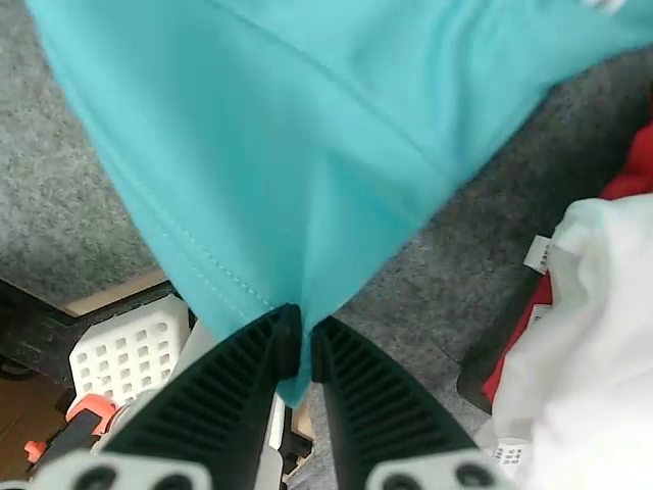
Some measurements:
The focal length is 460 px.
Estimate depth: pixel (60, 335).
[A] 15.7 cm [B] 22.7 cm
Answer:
B
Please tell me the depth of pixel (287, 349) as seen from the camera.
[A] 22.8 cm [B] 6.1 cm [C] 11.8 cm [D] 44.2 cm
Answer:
C
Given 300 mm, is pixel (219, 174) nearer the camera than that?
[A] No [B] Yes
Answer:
B
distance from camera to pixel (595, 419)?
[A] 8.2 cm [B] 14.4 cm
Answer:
B
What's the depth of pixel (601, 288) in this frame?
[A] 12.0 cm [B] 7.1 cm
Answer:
A
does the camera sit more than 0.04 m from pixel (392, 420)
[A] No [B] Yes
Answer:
B
